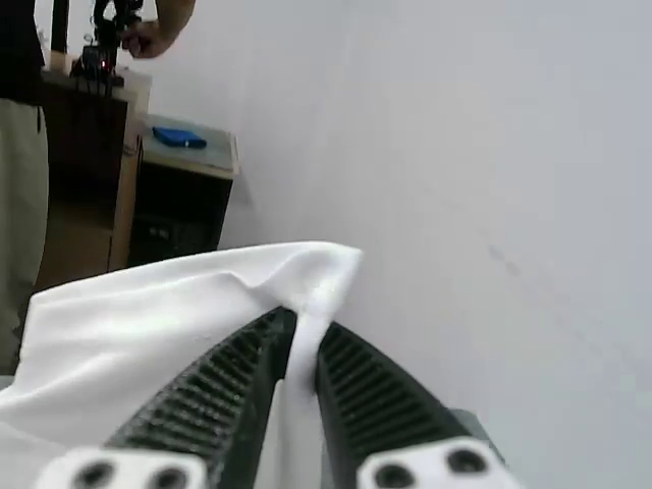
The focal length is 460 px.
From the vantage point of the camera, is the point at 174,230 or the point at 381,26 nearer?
the point at 381,26

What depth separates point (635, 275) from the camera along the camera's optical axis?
0.492 metres

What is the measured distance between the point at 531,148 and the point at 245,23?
96.8cm

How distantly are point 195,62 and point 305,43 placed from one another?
32.8cm

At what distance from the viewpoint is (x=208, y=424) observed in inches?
3.40

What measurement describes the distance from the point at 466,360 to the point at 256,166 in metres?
0.951

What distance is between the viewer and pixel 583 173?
1.844 feet

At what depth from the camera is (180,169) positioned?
1313 mm

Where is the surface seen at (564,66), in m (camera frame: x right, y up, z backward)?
(0.318, 0.223, -0.604)

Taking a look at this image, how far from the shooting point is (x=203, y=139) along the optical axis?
135.3 centimetres

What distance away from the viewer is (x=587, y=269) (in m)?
0.544

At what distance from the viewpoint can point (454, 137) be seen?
2.599 ft

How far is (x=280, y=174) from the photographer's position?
1448 mm

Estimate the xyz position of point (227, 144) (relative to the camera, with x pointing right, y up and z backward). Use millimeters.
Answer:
(-277, 282, -1389)

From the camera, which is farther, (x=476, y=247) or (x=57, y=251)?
(x=57, y=251)

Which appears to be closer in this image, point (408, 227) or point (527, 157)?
point (527, 157)

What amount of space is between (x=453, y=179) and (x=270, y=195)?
792 millimetres
